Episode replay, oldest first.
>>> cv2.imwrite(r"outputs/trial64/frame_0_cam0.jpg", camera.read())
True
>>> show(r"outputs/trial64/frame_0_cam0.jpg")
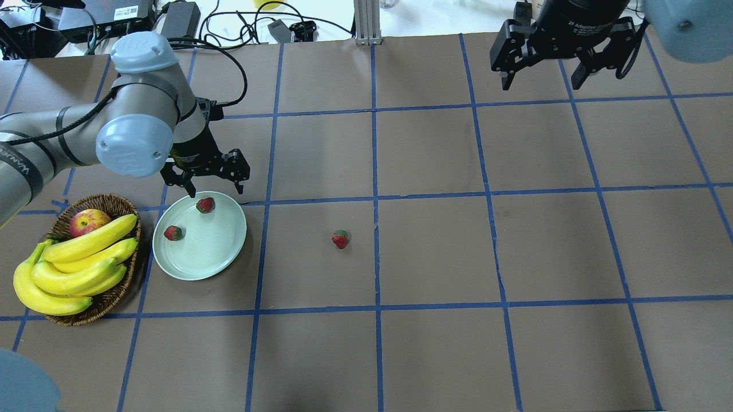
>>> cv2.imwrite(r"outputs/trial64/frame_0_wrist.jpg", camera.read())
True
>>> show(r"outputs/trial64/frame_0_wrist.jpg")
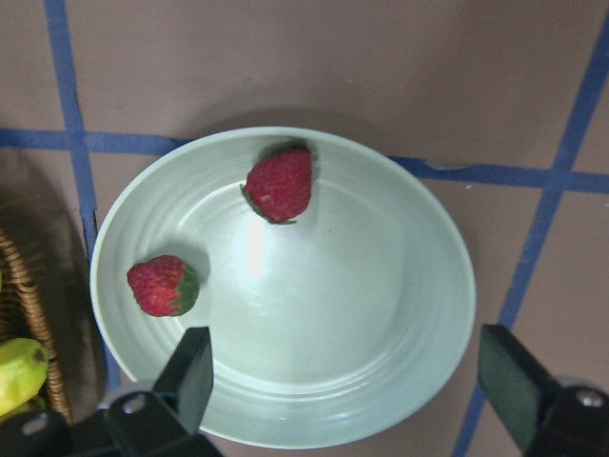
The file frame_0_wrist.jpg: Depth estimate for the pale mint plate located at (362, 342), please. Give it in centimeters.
25.8
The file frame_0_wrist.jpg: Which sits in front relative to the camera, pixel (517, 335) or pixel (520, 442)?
pixel (520, 442)
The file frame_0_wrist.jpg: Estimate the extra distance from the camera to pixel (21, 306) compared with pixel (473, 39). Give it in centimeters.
3.9
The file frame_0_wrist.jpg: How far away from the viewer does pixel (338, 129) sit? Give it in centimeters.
21.0
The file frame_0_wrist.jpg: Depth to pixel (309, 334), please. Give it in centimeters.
26.0
